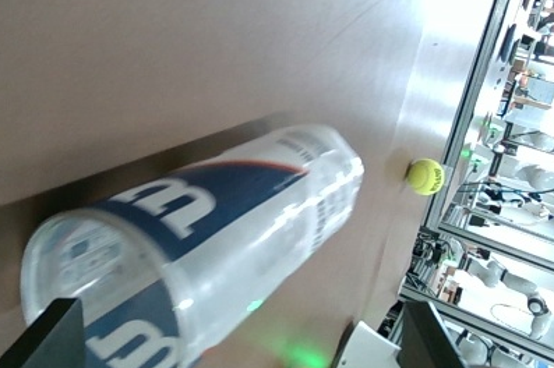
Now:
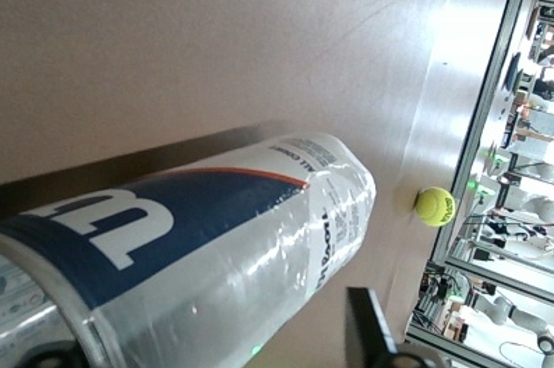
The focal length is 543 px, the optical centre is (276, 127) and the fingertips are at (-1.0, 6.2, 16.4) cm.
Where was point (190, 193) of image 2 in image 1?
[222, 181]
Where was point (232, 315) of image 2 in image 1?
[253, 271]
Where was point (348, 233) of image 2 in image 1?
[338, 207]
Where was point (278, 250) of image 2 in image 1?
[284, 223]
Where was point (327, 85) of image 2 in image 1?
[324, 78]
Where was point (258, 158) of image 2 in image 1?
[269, 151]
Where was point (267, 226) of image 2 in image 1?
[277, 205]
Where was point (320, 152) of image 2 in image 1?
[317, 144]
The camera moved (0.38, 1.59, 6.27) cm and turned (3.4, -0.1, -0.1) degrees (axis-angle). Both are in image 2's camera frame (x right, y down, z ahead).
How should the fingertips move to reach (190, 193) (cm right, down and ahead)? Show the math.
Match in image 1: (222, 181)
Lens distortion: small
Corrected for the turn = (222, 181) rotated by (-3.4, 0.1, 0.1) degrees = (222, 214)
Parallax in x = 222 − 190 = 32 px
Pixels from centre = 222 − 276 = -54 px
Depth = (focal length × move right − pixels from centre × move ahead) / parallax = (543 × 0.38 − (-54) × 6.27) / 32 = (206.34 − (-338.58)) / 32 = 544.92 / 32 = 17.0 cm
Right of the camera = (x − centre x) × depth / focal length = (190 − 276) × 17.0 / 543 = -2.7 cm
Down from the camera = (y − centre y) × depth / focal length = (193 − 127) × 17.0 / 543 = 2.1 cm
Offset = (right, down, depth) − fingertips = (-2.7, 2.1, 17.0) − (-1.0, 6.2, 16.4) = (-1.7, -4.1, 0.6) cm
Between the fingers? no
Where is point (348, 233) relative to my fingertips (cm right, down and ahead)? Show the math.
Match in image 1: (338, 207)
Lens distortion: small
Corrected for the turn = (338, 207) rotated by (-3.4, 0.1, 0.1) degrees = (339, 240)
Parallax in x = 339 − 348 = -9 px, too small to triangulate
Depth ≈ 23.7 cm
Right of the camera = (x − centre x) × depth / focal length = (348 − 276) × 23.7 / 543 = 3.1 cm
Down from the camera = (y − centre y) × depth / focal length = (233 − 127) × 23.7 / 543 = 4.6 cm
Offset = (right, down, depth) − fingertips = (3.1, 4.6, 23.7) − (-1.0, 6.2, 16.4) = (4.1, -1.6, 7.3) cm
Between the fingers? no
